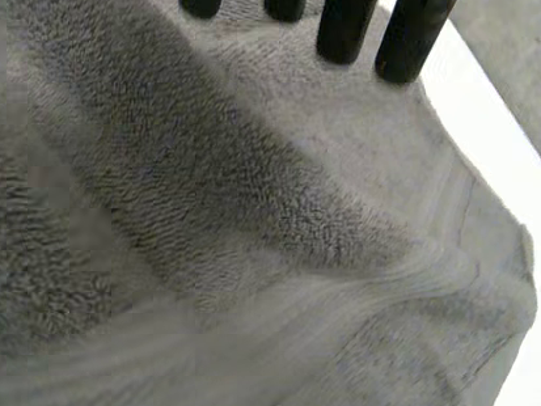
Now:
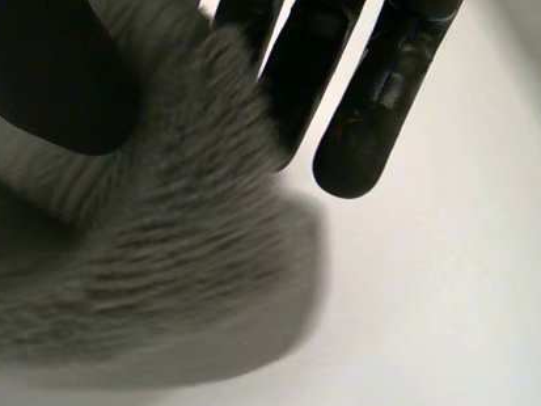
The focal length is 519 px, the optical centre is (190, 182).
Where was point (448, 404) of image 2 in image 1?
out of view
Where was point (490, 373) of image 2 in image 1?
out of view
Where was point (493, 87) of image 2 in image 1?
[519, 196]
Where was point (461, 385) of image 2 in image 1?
out of view
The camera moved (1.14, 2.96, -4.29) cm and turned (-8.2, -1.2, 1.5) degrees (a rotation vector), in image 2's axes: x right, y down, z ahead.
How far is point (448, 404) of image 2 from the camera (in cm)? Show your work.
In image 1: out of view, so can't triangulate
Depth by eye ≈ 26.1 cm
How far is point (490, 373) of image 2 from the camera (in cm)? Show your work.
In image 1: out of view, so can't triangulate
Depth by eye ≈ 29.1 cm
